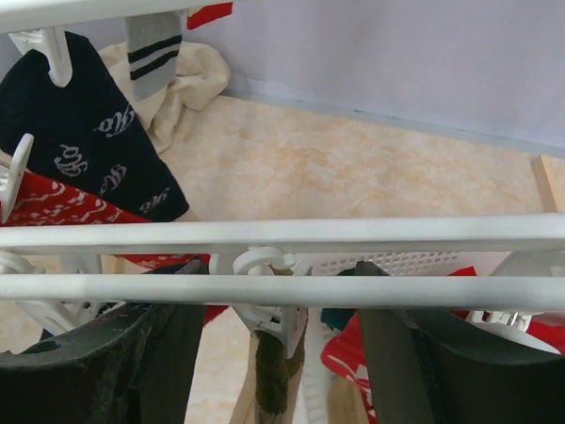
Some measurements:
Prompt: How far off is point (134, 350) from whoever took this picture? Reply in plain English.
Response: Close to 3.1 in.

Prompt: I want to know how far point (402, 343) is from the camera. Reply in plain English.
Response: About 3.5 in from the camera.

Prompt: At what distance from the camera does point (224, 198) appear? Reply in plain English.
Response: Around 22.9 in.

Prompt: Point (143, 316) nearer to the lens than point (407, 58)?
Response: Yes.

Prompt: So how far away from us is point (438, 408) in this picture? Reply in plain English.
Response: About 2.7 in.

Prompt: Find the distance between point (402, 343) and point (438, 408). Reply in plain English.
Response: ~0.8 in

